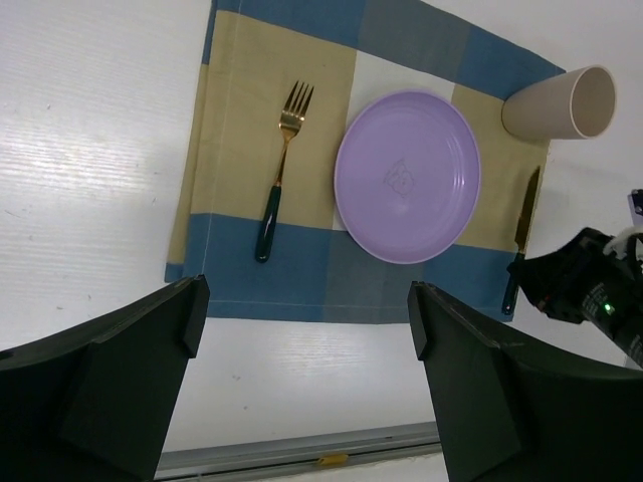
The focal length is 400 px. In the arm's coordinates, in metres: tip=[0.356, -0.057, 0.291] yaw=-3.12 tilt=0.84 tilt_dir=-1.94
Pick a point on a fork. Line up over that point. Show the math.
Fork: pixel (293, 112)
Where the gripper would land: (212, 229)
Error right in the image ≈ 0.086 m
Error up in the image ≈ 0.121 m
Image right, in the arm's axes = (cos(yaw), sin(yaw)) = (cos(-3.12), sin(-3.12)) = (-1.000, -0.022)
Image up, in the arm's axes = (-sin(yaw), cos(yaw)) = (0.022, -1.000)
Move = error right × image right + error up × image up = 0.086 × (-1.000, -0.022) + 0.121 × (0.022, -1.000) = (-0.083, -0.123) m
New position = tip + move = (0.356, -0.057) + (-0.083, -0.123) = (0.273, -0.180) m
Distance to move = √((-0.083)² + (-0.123)²) = 0.148 m
Already lined up (within 0.02 m)? 0.148 ≥ 0.02, so no
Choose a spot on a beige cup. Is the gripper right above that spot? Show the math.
Beige cup: pixel (559, 104)
Where the gripper would land: (212, 229)
Error right in the image ≈ 0.364 m
Error up in the image ≈ 0.138 m
Image right, in the arm's axes = (cos(yaw), sin(yaw)) = (cos(-3.12), sin(-3.12)) = (-1.000, -0.022)
Image up, in the arm's axes = (-sin(yaw), cos(yaw)) = (0.022, -1.000)
Move = error right × image right + error up × image up = 0.364 × (-1.000, -0.022) + 0.138 × (0.022, -1.000) = (-0.361, -0.146) m
New position = tip + move = (0.356, -0.057) + (-0.361, -0.146) = (-0.005, -0.203) m
Distance to move = √((-0.361)² + (-0.146)²) = 0.389 m
Lined up (within 0.02 m)? 0.389 ≥ 0.02, so no
